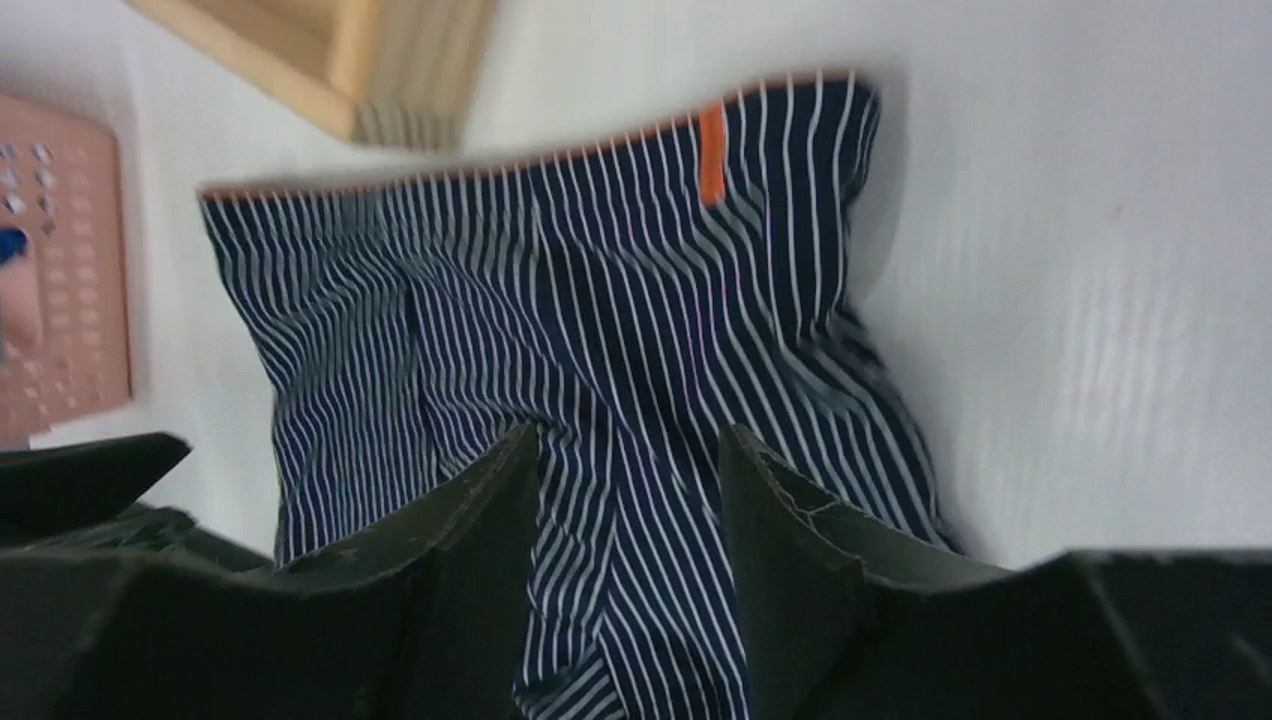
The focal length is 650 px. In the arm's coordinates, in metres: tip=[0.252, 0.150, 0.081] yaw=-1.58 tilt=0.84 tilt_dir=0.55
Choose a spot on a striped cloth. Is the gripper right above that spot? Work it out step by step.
Striped cloth: pixel (594, 291)
Spot straight below the gripper: (732, 380)
Gap right in the picture: about -0.054 m
Gap up in the picture: about 0.025 m
Picture right, in the arm's axes = (cos(yaw), sin(yaw)) = (cos(-1.58), sin(-1.58)) = (-0.009, -1.000)
Picture up, in the arm's axes = (-sin(yaw), cos(yaw)) = (1.000, -0.009)
Move = gap right * picture right + gap up * picture up = -0.054 * (-0.009, -1.000) + 0.025 * (1.000, -0.009) = (0.025, 0.054) m
Target = tip + move = (0.252, 0.150) + (0.025, 0.054) = (0.277, 0.204) m
Distance to move = sqrt(0.025^2 + 0.054^2) = 0.060 m
Lined up (within 0.02 m)? 0.060 >= 0.02, so no
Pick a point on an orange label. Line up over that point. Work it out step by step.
Orange label: pixel (713, 116)
Spot straight below the gripper: (732, 380)
Gap right in the picture: about -0.008 m
Gap up in the picture: about 0.079 m
Picture right, in the arm's axes = (cos(yaw), sin(yaw)) = (cos(-1.58), sin(-1.58)) = (-0.009, -1.000)
Picture up, in the arm's axes = (-sin(yaw), cos(yaw)) = (1.000, -0.009)
Move = gap right * picture right + gap up * picture up = -0.008 * (-0.009, -1.000) + 0.079 * (1.000, -0.009) = (0.079, 0.007) m
Target = tip + move = (0.252, 0.150) + (0.079, 0.007) = (0.331, 0.157) m
Distance to move = sqrt(0.079^2 + 0.007^2) = 0.079 m
Lined up before the move (within 0.02 m)? 0.079 >= 0.02, so no
